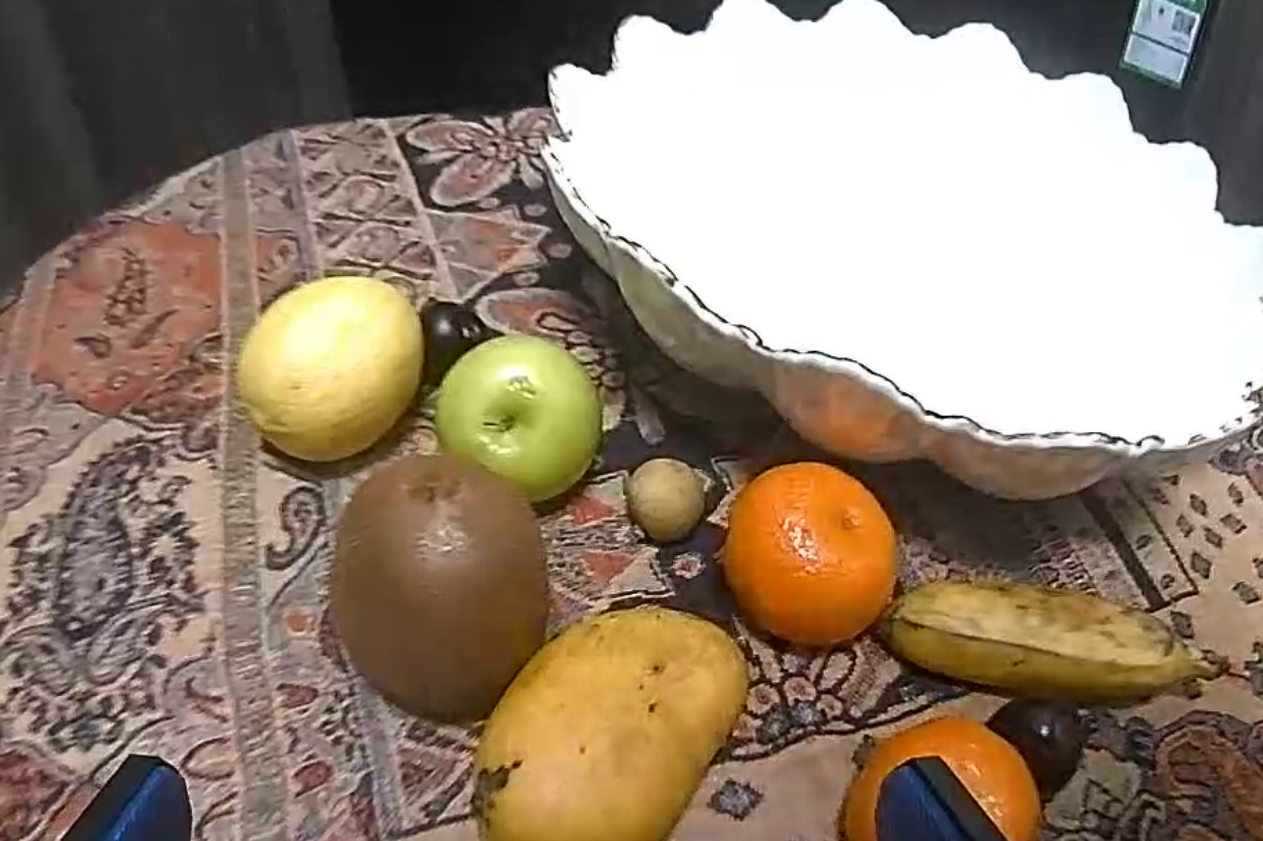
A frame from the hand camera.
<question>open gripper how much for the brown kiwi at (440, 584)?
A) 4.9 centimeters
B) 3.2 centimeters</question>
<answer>A</answer>
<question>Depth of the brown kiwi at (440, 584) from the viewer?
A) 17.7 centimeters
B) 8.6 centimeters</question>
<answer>A</answer>
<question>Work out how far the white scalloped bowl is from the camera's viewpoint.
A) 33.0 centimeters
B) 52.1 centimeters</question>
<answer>A</answer>
